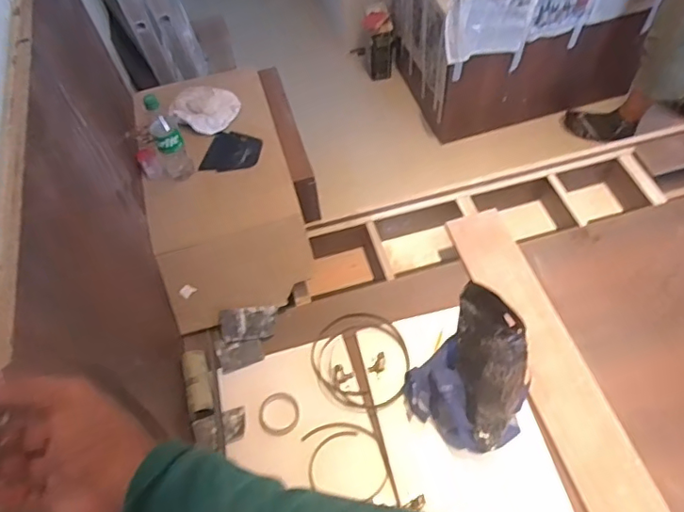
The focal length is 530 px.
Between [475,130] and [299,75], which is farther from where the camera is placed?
[299,75]

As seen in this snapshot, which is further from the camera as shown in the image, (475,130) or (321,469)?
(475,130)

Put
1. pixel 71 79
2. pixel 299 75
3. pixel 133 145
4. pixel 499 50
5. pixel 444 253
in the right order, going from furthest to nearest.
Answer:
1. pixel 299 75
2. pixel 499 50
3. pixel 444 253
4. pixel 133 145
5. pixel 71 79

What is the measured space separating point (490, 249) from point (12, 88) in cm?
104.9

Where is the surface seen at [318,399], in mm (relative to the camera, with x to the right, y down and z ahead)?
(-50, 312, 1160)

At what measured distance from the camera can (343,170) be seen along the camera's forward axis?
82.25 inches

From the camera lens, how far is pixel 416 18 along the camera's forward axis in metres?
1.86

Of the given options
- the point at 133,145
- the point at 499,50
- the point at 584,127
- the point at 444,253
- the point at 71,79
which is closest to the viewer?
the point at 71,79

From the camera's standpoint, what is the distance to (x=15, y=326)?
55.5 centimetres

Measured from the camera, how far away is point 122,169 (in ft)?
3.74

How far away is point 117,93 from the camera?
127.8 cm

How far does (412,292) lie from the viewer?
1.36 m

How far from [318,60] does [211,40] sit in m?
0.44

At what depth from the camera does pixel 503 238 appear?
1.35 meters

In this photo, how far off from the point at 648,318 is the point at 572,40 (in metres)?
0.92

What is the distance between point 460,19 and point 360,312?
0.91 m

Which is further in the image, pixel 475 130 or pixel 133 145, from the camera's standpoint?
pixel 475 130

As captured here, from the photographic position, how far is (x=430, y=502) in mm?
1057

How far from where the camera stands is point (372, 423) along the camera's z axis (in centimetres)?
113.5

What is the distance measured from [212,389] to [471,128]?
134.5 centimetres

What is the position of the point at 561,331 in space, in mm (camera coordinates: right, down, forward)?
(503, 174, 1228)

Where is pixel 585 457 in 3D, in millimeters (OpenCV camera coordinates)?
(496, 411, 1089)

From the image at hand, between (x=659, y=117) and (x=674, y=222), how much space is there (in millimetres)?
668
